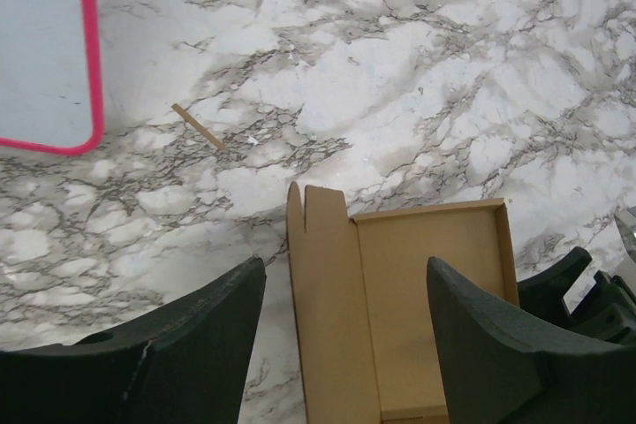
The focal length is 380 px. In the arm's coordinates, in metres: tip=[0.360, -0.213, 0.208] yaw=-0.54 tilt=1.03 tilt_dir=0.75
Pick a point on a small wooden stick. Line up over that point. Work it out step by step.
Small wooden stick: at (178, 109)
Going straight down, the gripper lands at: (256, 259)
Error right in the picture ~ -0.064 m
Error up in the picture ~ 0.118 m
Picture right, in the arm's axes = (cos(yaw), sin(yaw)) = (cos(-0.54), sin(-0.54)) = (0.858, -0.514)
Picture up, in the arm's axes = (-sin(yaw), cos(yaw)) = (0.514, 0.858)
Move = error right * picture right + error up * picture up = -0.064 * (0.858, -0.514) + 0.118 * (0.514, 0.858) = (0.006, 0.134) m
Goal = tip + move = (0.360, -0.213) + (0.006, 0.134) = (0.366, -0.079) m
Length of the move = sqrt(0.006**2 + 0.134**2) = 0.134 m
Lined up to begin with (within 0.02 m)? 0.134 >= 0.02, so no
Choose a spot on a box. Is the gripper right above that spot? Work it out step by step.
Box: at (358, 256)
Going straight down, the gripper lands at: (256, 259)
Error right in the picture ~ 0.091 m
Error up in the picture ~ 0.002 m
Picture right, in the arm's axes = (cos(yaw), sin(yaw)) = (cos(-0.54), sin(-0.54)) = (0.858, -0.514)
Picture up, in the arm's axes = (-sin(yaw), cos(yaw)) = (0.514, 0.858)
Move = error right * picture right + error up * picture up = 0.091 * (0.858, -0.514) + 0.002 * (0.514, 0.858) = (0.079, -0.045) m
Goal = tip + move = (0.360, -0.213) + (0.079, -0.045) = (0.439, -0.258) m
Length of the move = sqrt(0.079**2 + (-0.045)**2) = 0.091 m
Lined up (within 0.02 m)? 0.091 >= 0.02, so no
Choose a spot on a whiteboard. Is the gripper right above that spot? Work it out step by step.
Whiteboard: at (43, 84)
Going straight down, the gripper lands at: (256, 259)
Error right in the picture ~ -0.133 m
Error up in the picture ~ 0.099 m
Picture right, in the arm's axes = (cos(yaw), sin(yaw)) = (cos(-0.54), sin(-0.54)) = (0.858, -0.514)
Picture up, in the arm's axes = (-sin(yaw), cos(yaw)) = (0.514, 0.858)
Move = error right * picture right + error up * picture up = -0.133 * (0.858, -0.514) + 0.099 * (0.514, 0.858) = (-0.063, 0.153) m
Goal = tip + move = (0.360, -0.213) + (-0.063, 0.153) = (0.297, -0.060) m
Length of the move = sqrt((-0.063)**2 + 0.153**2) = 0.165 m
Lined up (within 0.02 m)? 0.165 >= 0.02, so no
